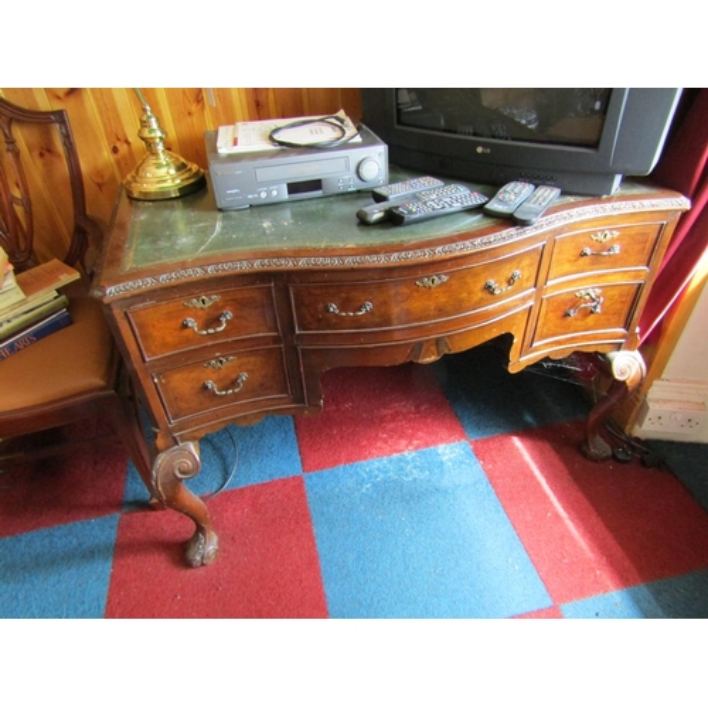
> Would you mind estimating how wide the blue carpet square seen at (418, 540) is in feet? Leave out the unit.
1.9
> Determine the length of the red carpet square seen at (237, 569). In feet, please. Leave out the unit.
1.5
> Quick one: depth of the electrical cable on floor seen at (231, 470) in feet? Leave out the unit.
5.6
